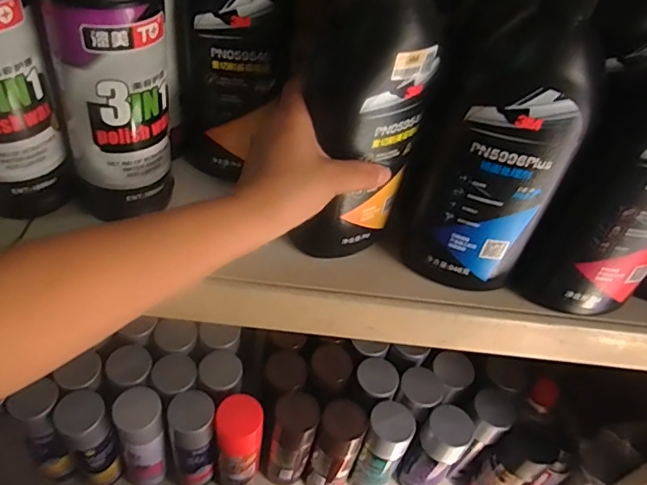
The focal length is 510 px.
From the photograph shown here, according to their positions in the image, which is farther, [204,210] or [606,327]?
[606,327]

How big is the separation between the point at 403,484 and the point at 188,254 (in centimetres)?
67.6

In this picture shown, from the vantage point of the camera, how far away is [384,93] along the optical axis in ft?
1.080

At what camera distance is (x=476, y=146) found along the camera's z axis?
13.79 inches

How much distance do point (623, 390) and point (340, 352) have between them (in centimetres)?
38.6

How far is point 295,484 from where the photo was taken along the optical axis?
0.808 metres

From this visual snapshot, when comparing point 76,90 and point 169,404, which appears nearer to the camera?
point 76,90

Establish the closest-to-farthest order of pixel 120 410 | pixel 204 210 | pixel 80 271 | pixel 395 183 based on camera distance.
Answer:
pixel 80 271
pixel 204 210
pixel 395 183
pixel 120 410

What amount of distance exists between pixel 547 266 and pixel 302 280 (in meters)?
0.195

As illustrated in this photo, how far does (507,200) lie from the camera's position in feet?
1.209

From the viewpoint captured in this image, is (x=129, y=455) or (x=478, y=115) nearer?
(x=478, y=115)

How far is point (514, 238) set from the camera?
0.394m

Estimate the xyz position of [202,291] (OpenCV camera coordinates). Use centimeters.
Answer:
(-9.9, 3.9, 41.0)

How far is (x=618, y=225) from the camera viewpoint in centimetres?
36.4

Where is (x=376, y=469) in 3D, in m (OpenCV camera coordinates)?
(0.076, 0.336, 0.768)

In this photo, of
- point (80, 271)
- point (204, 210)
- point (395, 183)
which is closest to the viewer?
point (80, 271)

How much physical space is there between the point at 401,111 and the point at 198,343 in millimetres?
529

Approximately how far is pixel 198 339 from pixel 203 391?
80mm

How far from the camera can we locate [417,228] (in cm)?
42.0

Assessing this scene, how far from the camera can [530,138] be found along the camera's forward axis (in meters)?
0.333

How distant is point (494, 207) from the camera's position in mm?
376

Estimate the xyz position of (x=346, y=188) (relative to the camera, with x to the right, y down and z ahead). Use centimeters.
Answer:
(1.5, -3.7, 34.9)

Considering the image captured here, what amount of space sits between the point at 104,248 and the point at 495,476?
712 millimetres
